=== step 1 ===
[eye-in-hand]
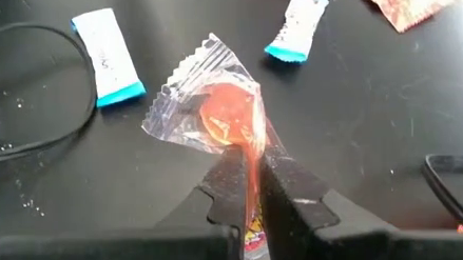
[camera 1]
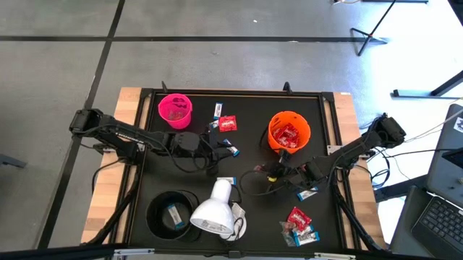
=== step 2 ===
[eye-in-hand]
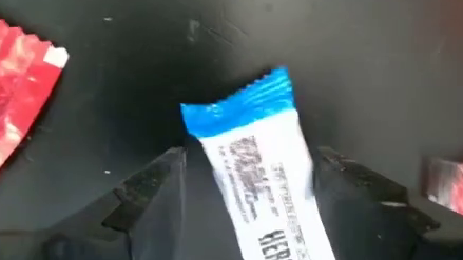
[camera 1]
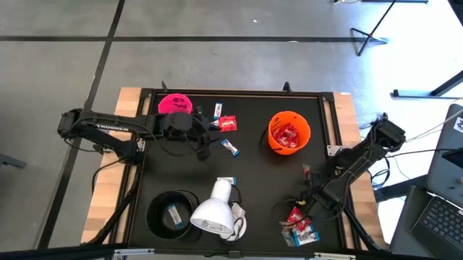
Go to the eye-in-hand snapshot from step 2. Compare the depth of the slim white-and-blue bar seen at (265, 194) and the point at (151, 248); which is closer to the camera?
The point at (151, 248) is closer to the camera.

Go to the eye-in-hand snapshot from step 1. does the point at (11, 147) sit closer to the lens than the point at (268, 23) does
Yep.

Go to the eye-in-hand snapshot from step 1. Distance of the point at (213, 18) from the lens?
The camera is 284 mm from the point at (213, 18).

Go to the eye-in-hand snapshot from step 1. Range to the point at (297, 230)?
The point at (297, 230) sits about 70 mm away.

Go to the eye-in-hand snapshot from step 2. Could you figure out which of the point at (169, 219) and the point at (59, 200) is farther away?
I'd go with the point at (59, 200).

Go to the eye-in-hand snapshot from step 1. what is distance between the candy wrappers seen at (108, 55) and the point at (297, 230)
My estimate is 210 mm.

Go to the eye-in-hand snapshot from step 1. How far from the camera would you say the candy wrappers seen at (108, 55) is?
239 mm or so.

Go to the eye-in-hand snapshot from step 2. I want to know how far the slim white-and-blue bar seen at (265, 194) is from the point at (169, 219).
Roughly 34 mm in a straight line.

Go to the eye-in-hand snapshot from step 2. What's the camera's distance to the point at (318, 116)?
Depth: 113 mm.

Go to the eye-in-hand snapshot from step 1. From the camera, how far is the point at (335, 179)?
243 mm or so.

